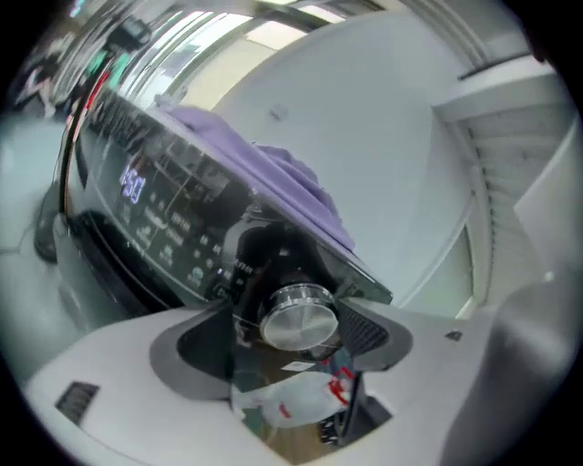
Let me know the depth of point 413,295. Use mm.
1098mm

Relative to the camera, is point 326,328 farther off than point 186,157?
yes

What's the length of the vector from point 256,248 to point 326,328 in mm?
94mm

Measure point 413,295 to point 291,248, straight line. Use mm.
1765mm

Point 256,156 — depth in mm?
190mm

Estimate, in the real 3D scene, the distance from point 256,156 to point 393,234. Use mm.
1105mm

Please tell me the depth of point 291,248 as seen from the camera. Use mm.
93mm

